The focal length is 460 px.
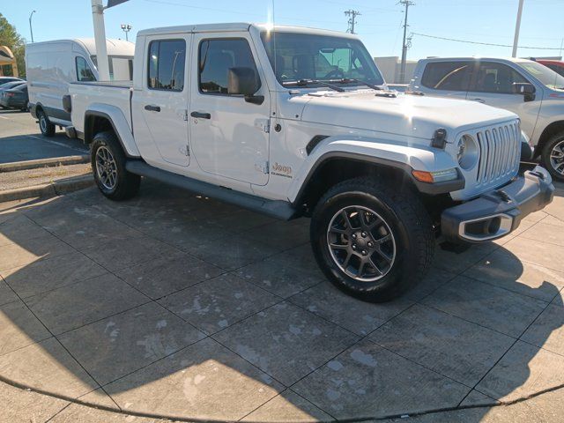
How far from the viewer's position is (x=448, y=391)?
2631 mm

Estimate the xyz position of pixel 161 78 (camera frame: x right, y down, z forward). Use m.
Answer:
(-1.33, -1.46, 5.08)

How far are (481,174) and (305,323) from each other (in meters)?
1.73

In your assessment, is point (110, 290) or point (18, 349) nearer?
point (18, 349)

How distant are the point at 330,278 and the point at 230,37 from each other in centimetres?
240

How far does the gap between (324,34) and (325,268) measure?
94.9 inches

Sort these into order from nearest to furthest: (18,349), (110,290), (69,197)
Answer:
(18,349)
(110,290)
(69,197)

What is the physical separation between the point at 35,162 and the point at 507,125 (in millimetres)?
7323

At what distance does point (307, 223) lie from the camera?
5508 mm

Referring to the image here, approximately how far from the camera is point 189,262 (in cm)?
432

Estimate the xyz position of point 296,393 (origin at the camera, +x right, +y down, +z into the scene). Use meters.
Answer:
(0.08, 1.03, 2.61)

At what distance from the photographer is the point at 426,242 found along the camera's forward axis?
3234mm

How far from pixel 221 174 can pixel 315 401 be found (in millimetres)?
2604

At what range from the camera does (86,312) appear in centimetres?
343

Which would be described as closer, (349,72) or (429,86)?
(349,72)

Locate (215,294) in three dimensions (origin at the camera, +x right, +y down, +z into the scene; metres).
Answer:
(-0.54, 0.67, 3.71)

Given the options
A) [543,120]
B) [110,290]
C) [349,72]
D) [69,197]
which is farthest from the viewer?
[543,120]

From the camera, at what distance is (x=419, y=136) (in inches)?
126

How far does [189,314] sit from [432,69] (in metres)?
7.09

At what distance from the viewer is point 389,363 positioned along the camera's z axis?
9.43 ft

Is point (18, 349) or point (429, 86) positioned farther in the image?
point (429, 86)

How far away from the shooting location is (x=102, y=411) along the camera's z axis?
8.14 ft

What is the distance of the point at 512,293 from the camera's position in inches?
149
